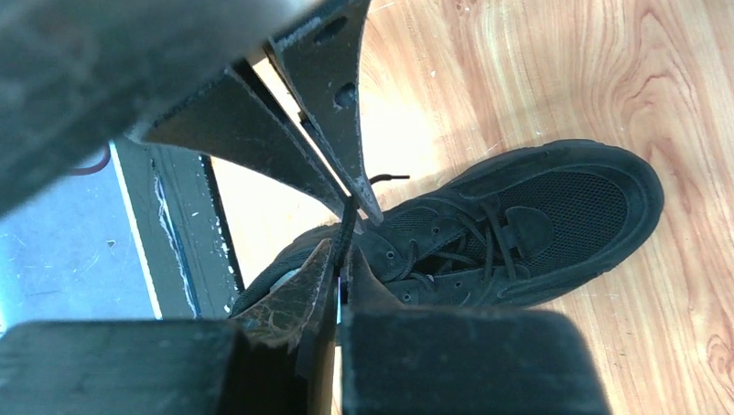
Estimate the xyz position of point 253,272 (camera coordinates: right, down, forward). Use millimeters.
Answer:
(-113, 65, 388)

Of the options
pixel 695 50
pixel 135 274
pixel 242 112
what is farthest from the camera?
pixel 135 274

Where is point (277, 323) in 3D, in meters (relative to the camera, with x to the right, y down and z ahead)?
(-0.017, 0.022, 0.075)

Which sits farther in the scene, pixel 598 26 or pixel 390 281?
pixel 598 26

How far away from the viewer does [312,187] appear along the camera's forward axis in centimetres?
13.1

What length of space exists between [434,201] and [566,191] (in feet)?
0.240

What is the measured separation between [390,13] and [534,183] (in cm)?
18.3

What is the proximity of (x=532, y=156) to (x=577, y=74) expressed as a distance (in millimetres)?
76

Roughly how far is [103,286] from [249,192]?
10.23 inches

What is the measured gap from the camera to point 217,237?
403mm

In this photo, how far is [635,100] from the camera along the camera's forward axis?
256 mm

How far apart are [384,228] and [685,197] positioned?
0.192 meters

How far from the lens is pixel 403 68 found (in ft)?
1.024

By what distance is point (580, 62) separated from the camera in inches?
10.44

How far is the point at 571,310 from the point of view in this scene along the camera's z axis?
0.282 m

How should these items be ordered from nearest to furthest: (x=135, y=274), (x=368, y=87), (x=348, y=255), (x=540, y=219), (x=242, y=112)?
(x=242, y=112) → (x=348, y=255) → (x=540, y=219) → (x=368, y=87) → (x=135, y=274)

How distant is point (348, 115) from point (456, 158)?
202mm

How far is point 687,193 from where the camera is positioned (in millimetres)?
250

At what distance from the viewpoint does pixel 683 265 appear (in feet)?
0.836

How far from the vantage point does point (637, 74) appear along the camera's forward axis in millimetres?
254

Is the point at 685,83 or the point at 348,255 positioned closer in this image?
the point at 348,255

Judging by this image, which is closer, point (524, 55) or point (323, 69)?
point (323, 69)

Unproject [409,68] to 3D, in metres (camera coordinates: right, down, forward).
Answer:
(0.033, -0.110, 0.310)
